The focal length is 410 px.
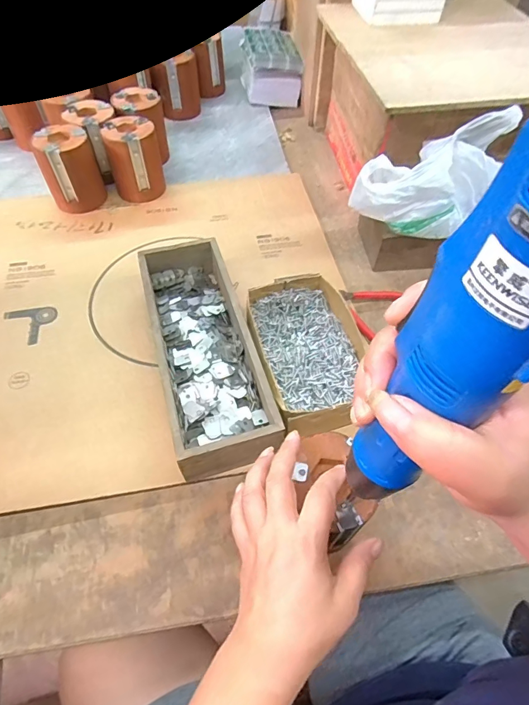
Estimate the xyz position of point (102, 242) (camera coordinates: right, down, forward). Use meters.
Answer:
(-0.241, -0.164, 0.616)

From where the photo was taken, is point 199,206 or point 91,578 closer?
point 91,578

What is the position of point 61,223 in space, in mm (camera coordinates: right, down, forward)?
(-314, -199, 638)

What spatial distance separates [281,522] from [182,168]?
644mm

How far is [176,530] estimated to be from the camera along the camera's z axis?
396 mm

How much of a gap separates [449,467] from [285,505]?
0.512 ft

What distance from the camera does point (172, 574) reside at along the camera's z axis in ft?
1.23

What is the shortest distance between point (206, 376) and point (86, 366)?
0.505 ft

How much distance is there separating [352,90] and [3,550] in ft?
2.44

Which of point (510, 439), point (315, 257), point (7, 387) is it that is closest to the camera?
point (510, 439)

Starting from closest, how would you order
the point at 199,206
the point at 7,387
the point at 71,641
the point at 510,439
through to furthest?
the point at 510,439 < the point at 71,641 < the point at 7,387 < the point at 199,206

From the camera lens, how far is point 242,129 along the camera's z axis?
0.81 m

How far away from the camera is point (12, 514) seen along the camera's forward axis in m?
0.40

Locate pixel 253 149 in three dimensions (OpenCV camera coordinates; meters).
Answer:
(-0.021, -0.380, 0.772)

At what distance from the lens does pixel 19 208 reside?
0.65 meters

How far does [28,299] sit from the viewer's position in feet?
1.79

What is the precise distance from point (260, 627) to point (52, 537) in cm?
24.7

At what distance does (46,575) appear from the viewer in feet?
1.22

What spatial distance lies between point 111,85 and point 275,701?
0.88m

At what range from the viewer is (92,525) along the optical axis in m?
0.40

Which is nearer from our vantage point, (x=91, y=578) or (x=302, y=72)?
(x=91, y=578)

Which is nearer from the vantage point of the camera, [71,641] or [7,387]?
[71,641]

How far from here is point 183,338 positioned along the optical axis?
1.596 ft
